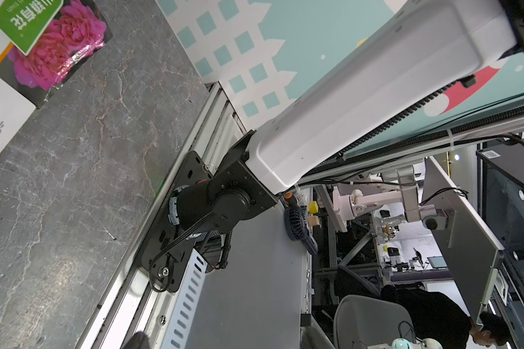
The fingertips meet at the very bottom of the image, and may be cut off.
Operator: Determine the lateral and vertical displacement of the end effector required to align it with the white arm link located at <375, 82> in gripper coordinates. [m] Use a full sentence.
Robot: To center the white arm link located at <375, 82> on the tool axis, the gripper moves 0.119 m to the right and 0.070 m up.
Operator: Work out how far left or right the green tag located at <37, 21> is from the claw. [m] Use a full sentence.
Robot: The horizontal offset in the image from the tool tip to the green tag located at <37, 21> is 0.179 m to the left.
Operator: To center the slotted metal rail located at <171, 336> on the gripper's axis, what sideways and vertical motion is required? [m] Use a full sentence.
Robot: Aligning the claw with the slotted metal rail located at <171, 336> in the end effector's frame takes 0.062 m to the left and 0.195 m down.
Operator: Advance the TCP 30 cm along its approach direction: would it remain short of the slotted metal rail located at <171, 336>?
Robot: no
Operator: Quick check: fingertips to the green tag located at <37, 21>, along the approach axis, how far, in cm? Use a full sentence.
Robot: Depth-wise, along the approach, the green tag located at <37, 21> lies in front of the fingers by 23.7 cm.
